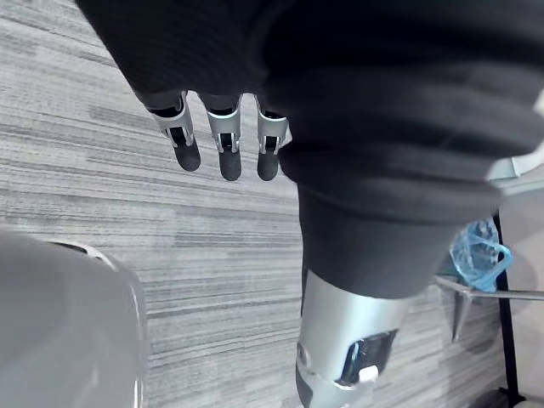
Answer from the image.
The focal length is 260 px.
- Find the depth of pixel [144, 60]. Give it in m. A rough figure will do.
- Roughly 0.07 m.
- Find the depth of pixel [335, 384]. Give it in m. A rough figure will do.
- Roughly 0.09 m.
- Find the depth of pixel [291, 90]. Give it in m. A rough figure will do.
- Roughly 0.05 m.
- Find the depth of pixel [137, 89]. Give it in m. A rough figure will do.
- Roughly 0.08 m.
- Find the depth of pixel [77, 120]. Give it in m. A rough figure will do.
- Roughly 0.51 m.
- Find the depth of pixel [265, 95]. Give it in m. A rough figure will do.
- Roughly 0.06 m.
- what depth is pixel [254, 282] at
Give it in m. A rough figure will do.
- Estimated at 0.67 m.
